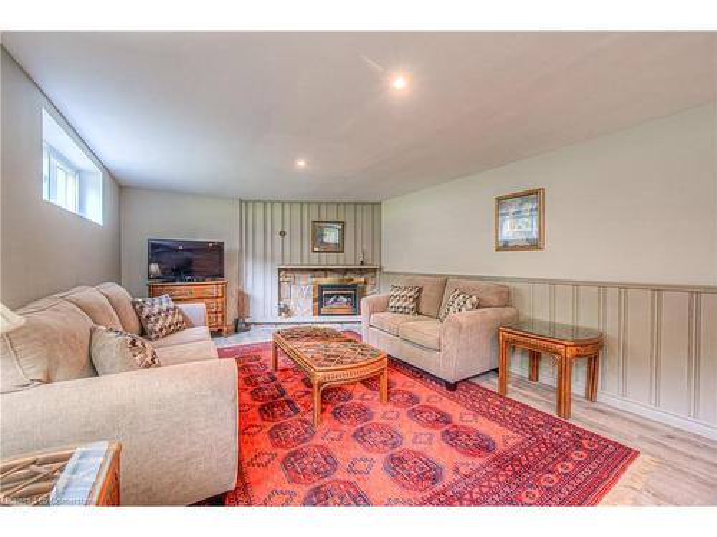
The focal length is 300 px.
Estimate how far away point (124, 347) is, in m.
1.384
